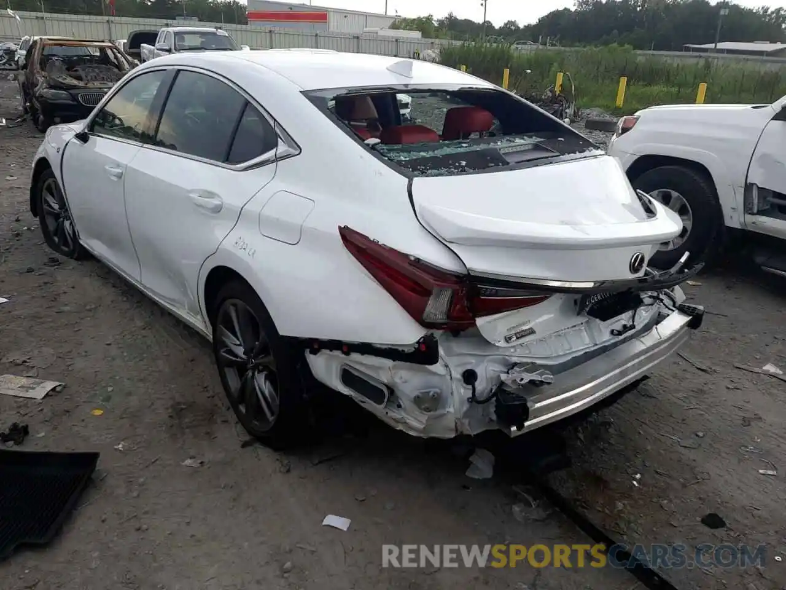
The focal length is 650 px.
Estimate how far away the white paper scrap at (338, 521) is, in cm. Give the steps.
Edge pixels: (323, 519), (349, 525)
Physical span ≈ 11.1 cm
Span in the image = √((349 - 323)² + (525 - 519)²) = 27 px
Distance = focal length · physical span / span in the image = 650 · 11.1 / 27 = 267.2 cm
